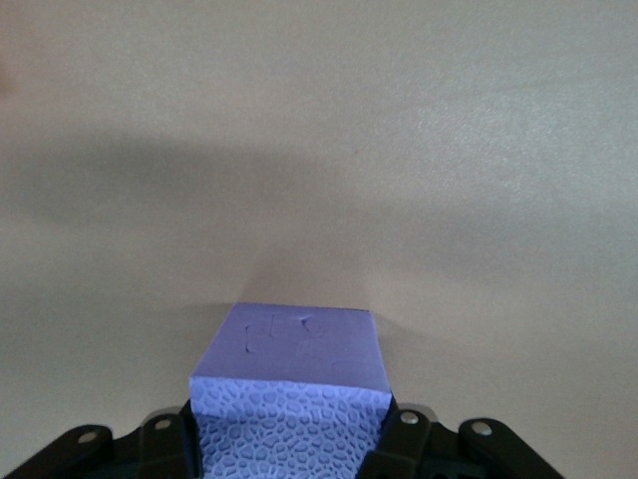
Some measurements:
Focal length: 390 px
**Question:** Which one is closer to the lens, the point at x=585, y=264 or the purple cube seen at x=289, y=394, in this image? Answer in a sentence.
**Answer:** Of the point at x=585, y=264 and the purple cube seen at x=289, y=394, the shallower in depth is the purple cube seen at x=289, y=394.

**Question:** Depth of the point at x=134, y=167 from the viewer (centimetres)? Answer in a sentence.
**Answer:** Looking through the camera, the point at x=134, y=167 is about 15.9 cm away.

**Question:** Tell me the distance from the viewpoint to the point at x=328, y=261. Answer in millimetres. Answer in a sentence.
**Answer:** The estimated depth of the point at x=328, y=261 from the camera is 166 mm.

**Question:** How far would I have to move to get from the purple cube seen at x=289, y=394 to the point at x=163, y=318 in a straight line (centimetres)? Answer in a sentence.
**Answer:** Measured point to point, the purple cube seen at x=289, y=394 and the point at x=163, y=318 are 8.6 cm apart.

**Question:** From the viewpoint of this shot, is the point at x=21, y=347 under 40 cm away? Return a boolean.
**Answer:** True

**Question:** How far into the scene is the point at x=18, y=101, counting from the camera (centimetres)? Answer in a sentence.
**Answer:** In this image, the depth of the point at x=18, y=101 is roughly 15.4 cm.

